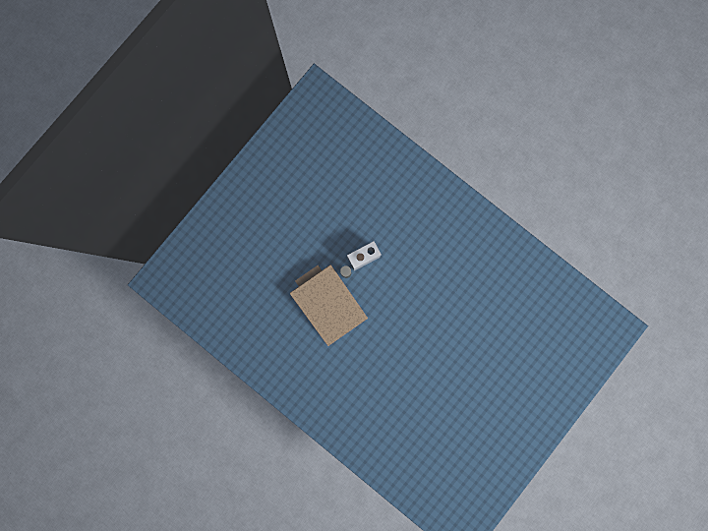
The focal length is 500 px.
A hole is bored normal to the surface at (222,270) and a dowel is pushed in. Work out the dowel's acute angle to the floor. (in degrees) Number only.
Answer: 90
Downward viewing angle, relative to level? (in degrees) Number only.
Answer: 86
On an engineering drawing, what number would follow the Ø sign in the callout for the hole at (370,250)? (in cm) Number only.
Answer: 1.7
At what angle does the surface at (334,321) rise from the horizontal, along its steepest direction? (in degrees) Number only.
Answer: 16
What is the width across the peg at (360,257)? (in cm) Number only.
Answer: 1.7
